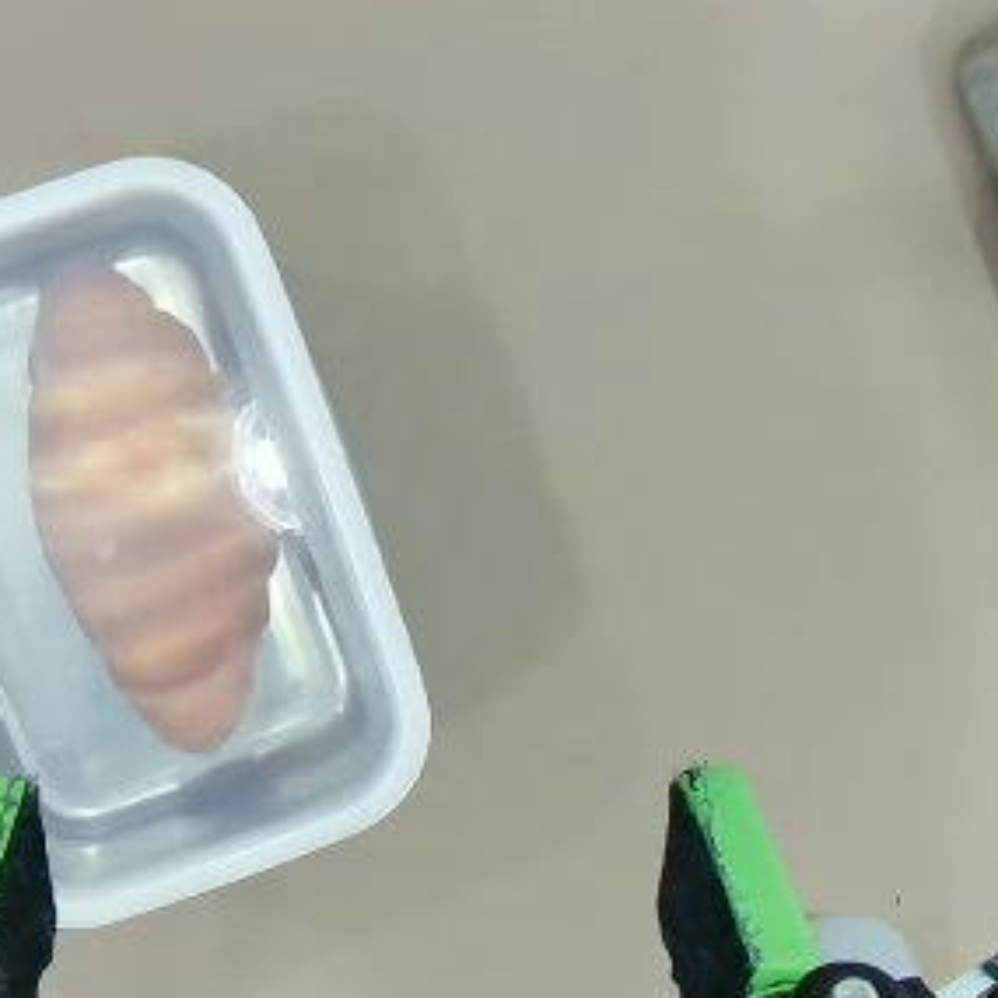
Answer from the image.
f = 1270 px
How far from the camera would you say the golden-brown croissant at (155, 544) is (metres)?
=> 0.346
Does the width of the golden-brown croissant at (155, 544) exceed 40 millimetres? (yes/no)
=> Yes.
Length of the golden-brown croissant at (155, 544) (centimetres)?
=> 14.3
